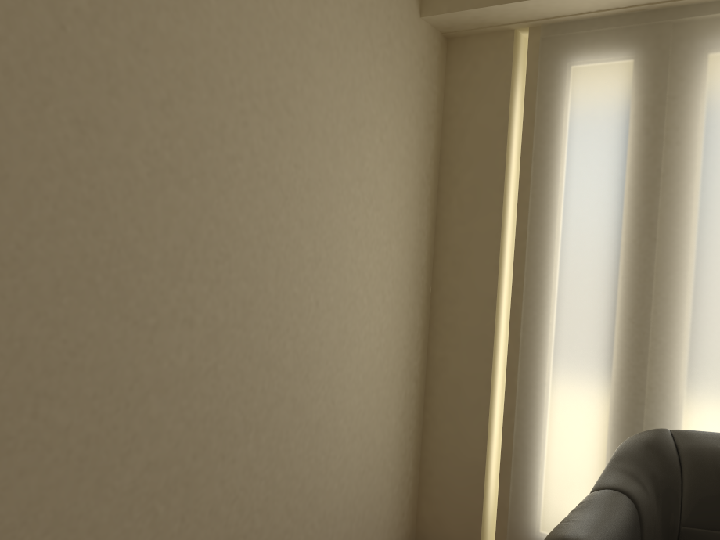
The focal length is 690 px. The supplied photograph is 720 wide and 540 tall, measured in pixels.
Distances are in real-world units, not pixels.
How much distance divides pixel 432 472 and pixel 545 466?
23.3 inches

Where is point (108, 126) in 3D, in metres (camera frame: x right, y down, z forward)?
(-0.67, -0.38, 1.83)

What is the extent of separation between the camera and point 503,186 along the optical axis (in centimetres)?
333

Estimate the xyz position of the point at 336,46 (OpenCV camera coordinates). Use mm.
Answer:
(-93, -866, 2695)

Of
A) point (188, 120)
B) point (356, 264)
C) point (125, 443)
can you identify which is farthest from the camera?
point (356, 264)

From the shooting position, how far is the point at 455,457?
135 inches

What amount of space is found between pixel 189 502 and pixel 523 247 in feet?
6.23

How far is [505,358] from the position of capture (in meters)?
3.48

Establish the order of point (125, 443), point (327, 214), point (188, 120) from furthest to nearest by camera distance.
point (327, 214), point (188, 120), point (125, 443)

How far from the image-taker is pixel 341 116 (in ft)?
9.04

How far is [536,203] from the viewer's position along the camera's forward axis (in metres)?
3.22

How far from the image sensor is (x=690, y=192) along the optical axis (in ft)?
9.46

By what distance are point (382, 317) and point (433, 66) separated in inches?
49.6

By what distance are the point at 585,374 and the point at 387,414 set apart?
898mm

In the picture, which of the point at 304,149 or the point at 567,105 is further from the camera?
the point at 567,105

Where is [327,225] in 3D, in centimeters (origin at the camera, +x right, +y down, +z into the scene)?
(-13, -18, 272)

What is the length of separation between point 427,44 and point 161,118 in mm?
1740

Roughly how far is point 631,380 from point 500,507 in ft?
2.87

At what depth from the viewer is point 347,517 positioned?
2.97 metres

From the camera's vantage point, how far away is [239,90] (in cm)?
225

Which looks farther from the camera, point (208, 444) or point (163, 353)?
point (208, 444)

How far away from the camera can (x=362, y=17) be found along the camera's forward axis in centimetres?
284

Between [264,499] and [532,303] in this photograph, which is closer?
[264,499]
